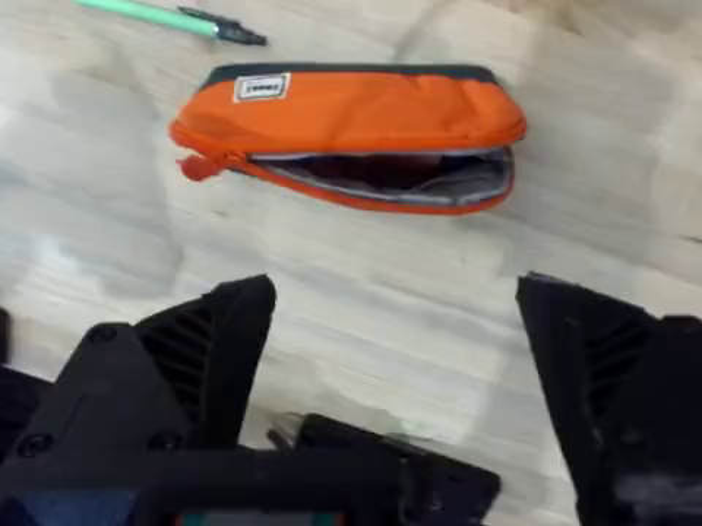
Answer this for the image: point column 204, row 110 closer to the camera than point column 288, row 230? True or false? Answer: True.
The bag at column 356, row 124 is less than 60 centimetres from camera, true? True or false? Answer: True.
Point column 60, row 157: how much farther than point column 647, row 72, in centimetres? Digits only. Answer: 11.0
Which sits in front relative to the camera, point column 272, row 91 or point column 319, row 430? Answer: point column 272, row 91
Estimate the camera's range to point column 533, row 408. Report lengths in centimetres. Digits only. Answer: 47.2
